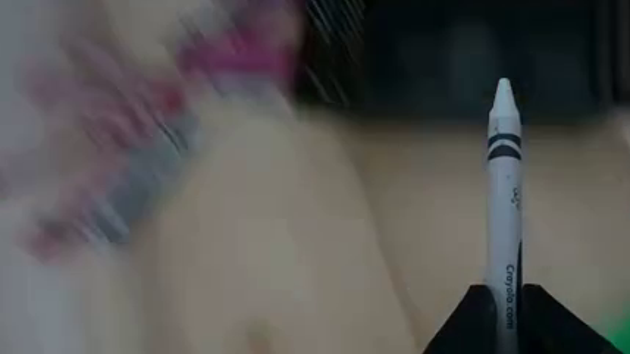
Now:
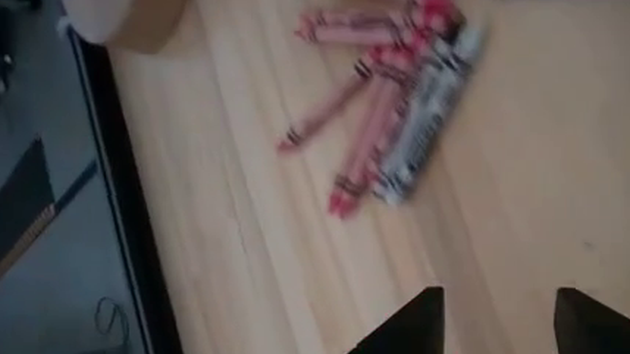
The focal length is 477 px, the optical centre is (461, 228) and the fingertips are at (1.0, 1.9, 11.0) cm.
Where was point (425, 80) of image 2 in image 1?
[148, 148]
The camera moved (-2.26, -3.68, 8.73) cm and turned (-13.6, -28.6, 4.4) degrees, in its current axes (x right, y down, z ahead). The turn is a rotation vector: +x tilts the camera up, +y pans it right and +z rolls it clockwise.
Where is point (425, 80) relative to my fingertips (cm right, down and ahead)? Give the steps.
Same point in image 1: (148, 148)
Lens distortion: small, but there's too little parallax to triangulate reliably
Depth ≈ 21.5 cm
Right of the camera = (x - centre x) * depth / focal length = (425 - 461) * 21.5 / 477 = -1.6 cm
Down from the camera = (y - centre y) * depth / focal length = (80 - 228) * 21.5 / 477 = -6.7 cm
From the fingertips = (right, down, depth) - fingertips = (-1.6, -6.7, 21.5) - (1.0, 1.9, 11.0) = (-2.6, -8.6, 10.5) cm
Between the fingers? no
